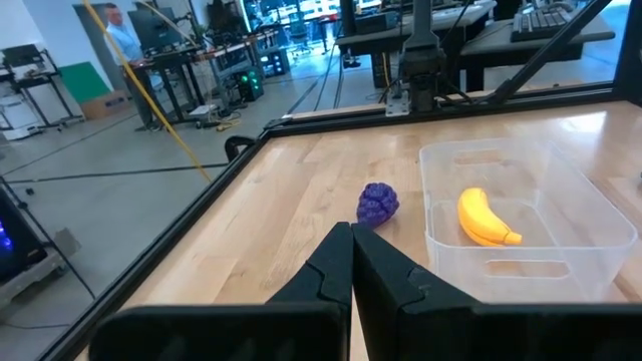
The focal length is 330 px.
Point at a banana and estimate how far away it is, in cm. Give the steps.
Location: (487, 230)
Edges: (469, 236), (494, 214)
Size in the image = √((494 − 469)² + (236 − 214)²) = 33 px
Actual size ≈ 3.3 cm
Depth = focal length × actual size / size in the image = 330 × 3.3 / 33 = 33.0 cm
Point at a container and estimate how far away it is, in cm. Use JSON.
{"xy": [516, 169], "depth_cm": 39.9}
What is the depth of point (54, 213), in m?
2.554
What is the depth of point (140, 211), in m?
2.324
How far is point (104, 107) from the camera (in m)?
5.072
